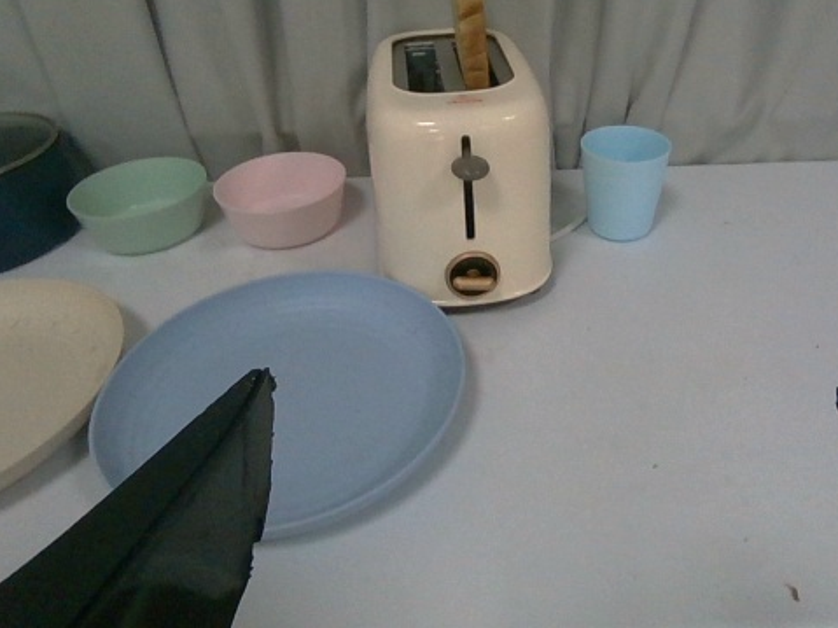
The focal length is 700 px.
range to the cream toaster from gripper tips ... 37.0 cm.
fingers to the blue plate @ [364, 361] forward along the gripper's pointing direction ... 29.6 cm.
the blue plate side relative to gripper (left/right) ... Left.
